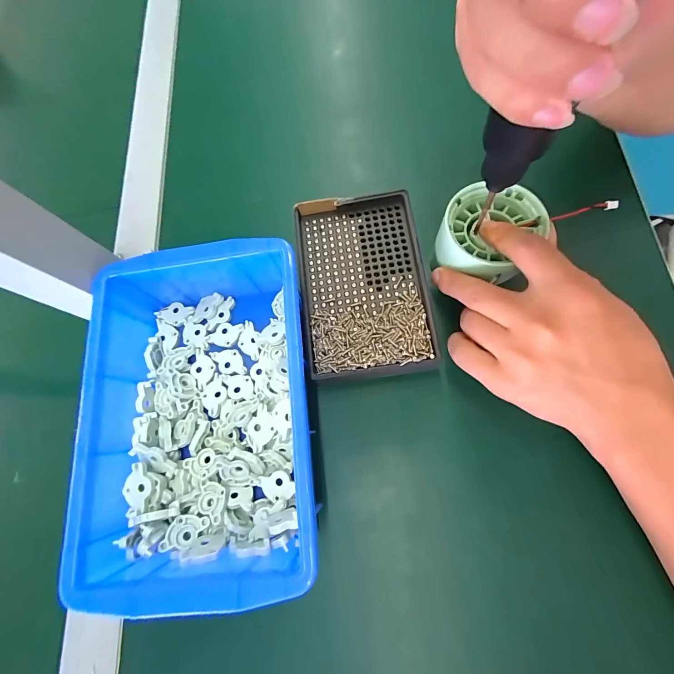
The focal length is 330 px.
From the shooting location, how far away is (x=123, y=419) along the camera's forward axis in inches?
8.85

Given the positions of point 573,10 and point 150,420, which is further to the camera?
point 150,420

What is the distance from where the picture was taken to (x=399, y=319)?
0.760ft

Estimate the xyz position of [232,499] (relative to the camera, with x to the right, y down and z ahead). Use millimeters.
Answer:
(-67, 105, 213)

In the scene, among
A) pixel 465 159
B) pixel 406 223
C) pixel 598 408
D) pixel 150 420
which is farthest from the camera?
pixel 465 159

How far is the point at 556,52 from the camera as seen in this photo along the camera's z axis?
102 millimetres

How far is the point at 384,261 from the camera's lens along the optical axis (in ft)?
0.830

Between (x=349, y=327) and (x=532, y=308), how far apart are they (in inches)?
4.43

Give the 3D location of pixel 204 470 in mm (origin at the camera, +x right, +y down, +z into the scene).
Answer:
(-87, 88, 218)

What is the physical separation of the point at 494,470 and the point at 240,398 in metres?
0.183

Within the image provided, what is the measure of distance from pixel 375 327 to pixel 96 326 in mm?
183

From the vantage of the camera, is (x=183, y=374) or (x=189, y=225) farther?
(x=189, y=225)

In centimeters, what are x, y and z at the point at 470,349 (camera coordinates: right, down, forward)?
(8.1, 0.8, 20.2)

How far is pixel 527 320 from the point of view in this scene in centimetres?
17.6

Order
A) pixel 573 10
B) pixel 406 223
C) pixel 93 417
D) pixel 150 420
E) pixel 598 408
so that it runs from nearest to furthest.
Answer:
pixel 573 10
pixel 598 408
pixel 93 417
pixel 150 420
pixel 406 223

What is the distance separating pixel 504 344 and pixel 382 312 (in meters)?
0.085

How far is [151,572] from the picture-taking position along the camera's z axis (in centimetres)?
18.3

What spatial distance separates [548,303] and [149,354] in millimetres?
258

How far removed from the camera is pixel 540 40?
0.332 ft

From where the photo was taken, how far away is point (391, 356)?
0.727 feet

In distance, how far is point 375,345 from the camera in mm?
227

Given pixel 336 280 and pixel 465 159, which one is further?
pixel 465 159

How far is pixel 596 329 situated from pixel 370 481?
0.160 m
